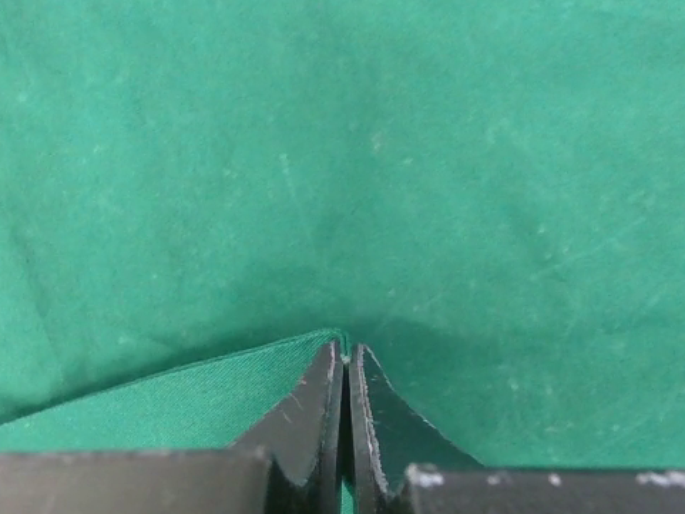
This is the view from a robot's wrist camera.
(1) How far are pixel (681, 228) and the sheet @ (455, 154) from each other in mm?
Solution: About 67 millimetres.
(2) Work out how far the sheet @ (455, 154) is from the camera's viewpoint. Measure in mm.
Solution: About 160 millimetres.
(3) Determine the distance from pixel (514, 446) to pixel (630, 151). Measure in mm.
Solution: About 94 millimetres.
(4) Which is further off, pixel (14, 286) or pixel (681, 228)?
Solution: Pixel (14, 286).
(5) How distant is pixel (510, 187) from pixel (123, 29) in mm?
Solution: About 120 millimetres.
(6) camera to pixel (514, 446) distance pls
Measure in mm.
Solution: About 173 millimetres.
